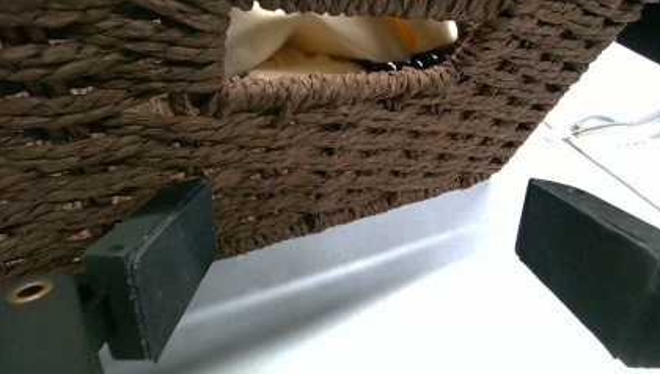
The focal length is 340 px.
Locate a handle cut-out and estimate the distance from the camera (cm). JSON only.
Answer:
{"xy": [337, 36], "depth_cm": 18.6}

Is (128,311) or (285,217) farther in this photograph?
(285,217)

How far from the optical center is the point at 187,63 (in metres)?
0.08

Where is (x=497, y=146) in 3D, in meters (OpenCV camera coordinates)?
(0.088, -0.021, 0.178)

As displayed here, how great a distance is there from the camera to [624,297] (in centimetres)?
6.5

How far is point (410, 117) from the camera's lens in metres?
0.13

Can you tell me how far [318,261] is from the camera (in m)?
0.15

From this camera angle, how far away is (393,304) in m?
0.14

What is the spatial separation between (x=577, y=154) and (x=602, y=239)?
233 mm

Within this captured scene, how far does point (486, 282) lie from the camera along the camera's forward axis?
0.16 meters

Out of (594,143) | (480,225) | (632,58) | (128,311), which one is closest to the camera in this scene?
(128,311)

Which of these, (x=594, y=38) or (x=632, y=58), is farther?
(x=632, y=58)

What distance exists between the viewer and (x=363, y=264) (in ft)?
0.50

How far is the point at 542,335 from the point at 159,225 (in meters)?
0.16

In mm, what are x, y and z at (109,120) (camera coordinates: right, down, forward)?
(-51, -15, 79)

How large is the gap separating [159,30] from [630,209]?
0.938 ft

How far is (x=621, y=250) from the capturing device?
2.58 inches

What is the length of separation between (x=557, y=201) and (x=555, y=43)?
87 mm
